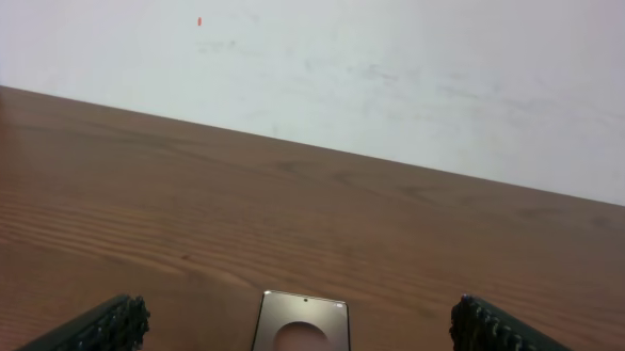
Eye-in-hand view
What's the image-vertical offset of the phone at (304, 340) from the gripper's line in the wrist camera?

15.6cm down

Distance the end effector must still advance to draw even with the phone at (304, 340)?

12.5cm

